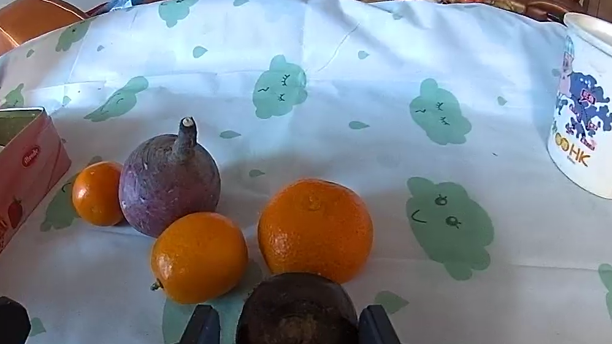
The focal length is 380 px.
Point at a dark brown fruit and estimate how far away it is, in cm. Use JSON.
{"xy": [297, 341], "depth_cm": 10.4}
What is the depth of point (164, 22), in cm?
31.0
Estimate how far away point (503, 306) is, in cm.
13.9
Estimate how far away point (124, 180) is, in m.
0.162
